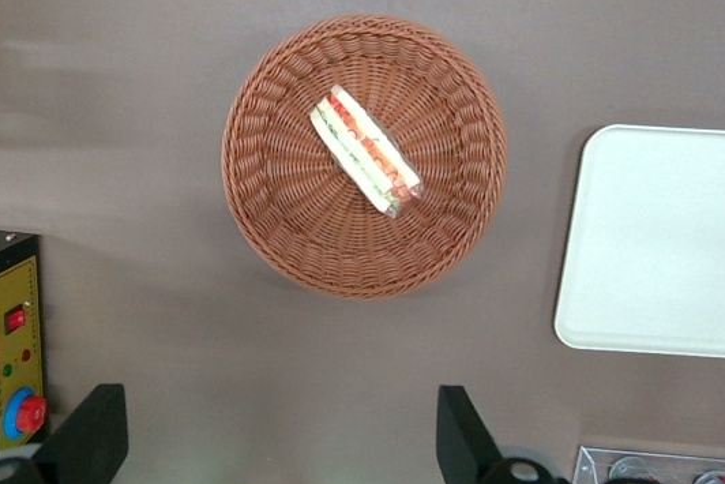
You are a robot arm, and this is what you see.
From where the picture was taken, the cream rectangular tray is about 0.607 m away.
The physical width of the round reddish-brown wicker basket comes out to 0.293 m.
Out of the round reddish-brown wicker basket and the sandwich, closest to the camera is the sandwich.
